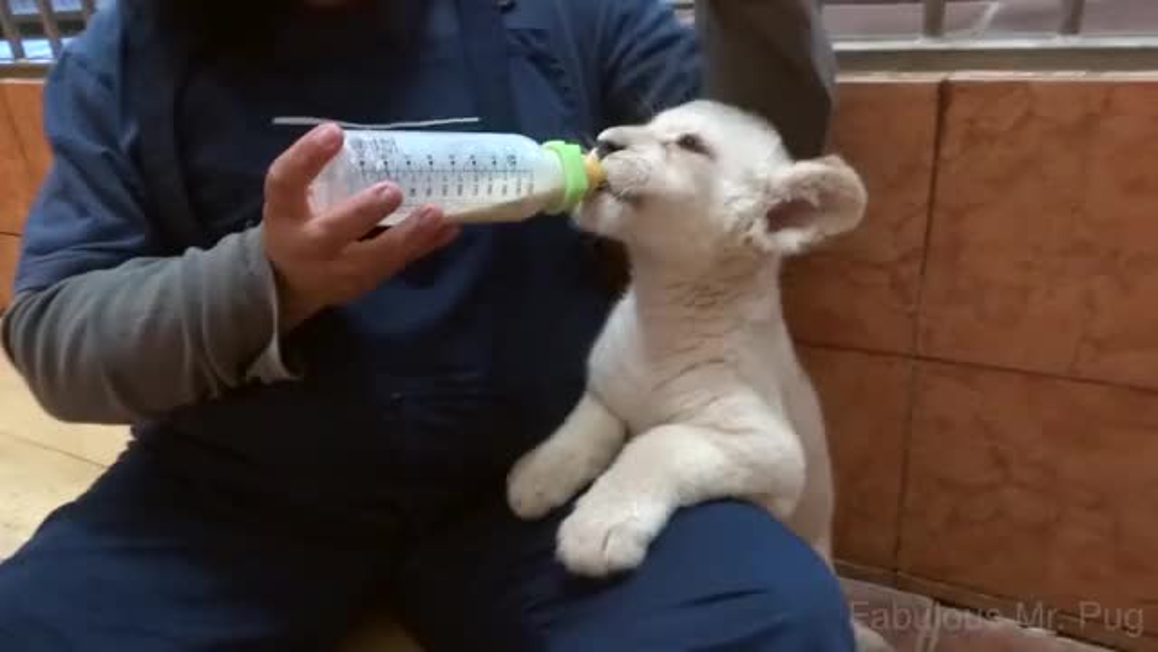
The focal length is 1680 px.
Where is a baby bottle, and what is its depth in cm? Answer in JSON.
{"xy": [460, 172], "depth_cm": 113.0}
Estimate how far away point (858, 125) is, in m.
1.43
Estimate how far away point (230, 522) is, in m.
1.29
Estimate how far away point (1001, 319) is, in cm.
144.4
